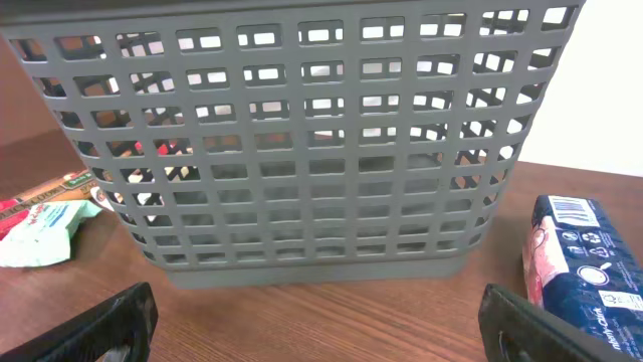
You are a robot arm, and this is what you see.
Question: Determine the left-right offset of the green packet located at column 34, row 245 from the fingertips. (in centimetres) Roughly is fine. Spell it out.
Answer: left: thirty-three centimetres

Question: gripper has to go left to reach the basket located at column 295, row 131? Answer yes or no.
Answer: yes

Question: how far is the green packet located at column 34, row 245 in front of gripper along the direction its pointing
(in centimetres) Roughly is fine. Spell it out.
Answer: twenty-three centimetres

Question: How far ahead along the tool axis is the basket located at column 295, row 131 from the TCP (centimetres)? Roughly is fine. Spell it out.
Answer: twelve centimetres

